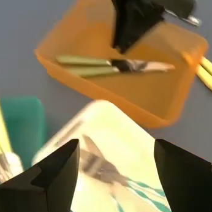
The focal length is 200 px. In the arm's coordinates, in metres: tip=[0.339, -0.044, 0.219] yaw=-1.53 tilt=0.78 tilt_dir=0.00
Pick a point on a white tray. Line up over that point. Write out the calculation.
White tray: at (127, 138)
Where the gripper would land: (99, 182)
Error right in the image ≈ 0.040 m
Error up in the image ≈ 0.059 m
Image right, in the arm's axes = (cos(yaw), sin(yaw)) = (cos(-1.53), sin(-1.53)) = (0.041, -0.999)
Image up, in the arm's axes = (-sin(yaw), cos(yaw)) = (0.999, 0.041)
Move = error right × image right + error up × image up = 0.040 × (0.041, -0.999) + 0.059 × (0.999, 0.041) = (0.061, -0.038) m
New position = tip + move = (0.339, -0.044) + (0.061, -0.038) = (0.400, -0.082) m
Length of the move = √(0.061² + (-0.038)²) = 0.072 m
Lined up before moving (within 0.02 m)? 0.072 ≥ 0.02, so no
